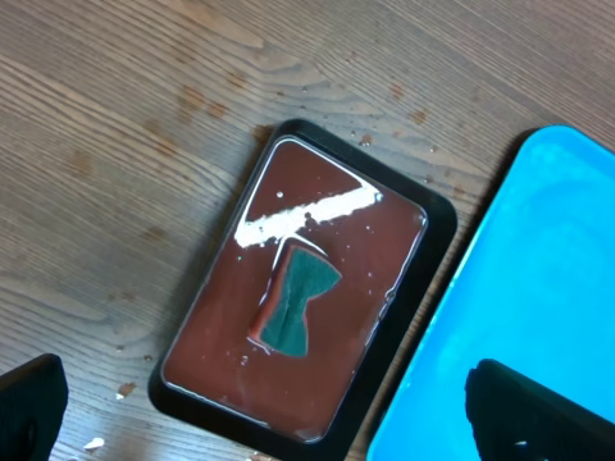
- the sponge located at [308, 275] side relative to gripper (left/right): Right
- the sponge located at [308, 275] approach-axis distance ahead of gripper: 24 centimeters
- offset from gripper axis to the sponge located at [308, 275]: 3 centimeters to the right, then 12 centimeters down
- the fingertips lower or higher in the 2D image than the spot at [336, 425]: Higher
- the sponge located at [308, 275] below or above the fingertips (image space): Above
